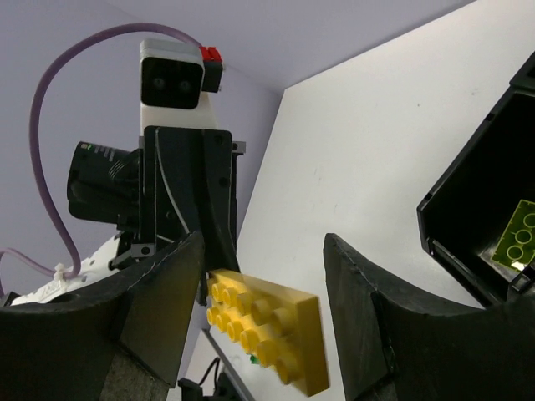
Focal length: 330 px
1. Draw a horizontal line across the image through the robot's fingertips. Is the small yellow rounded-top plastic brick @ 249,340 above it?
no
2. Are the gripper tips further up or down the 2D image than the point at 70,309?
up
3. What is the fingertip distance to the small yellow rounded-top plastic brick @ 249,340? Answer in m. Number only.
0.043
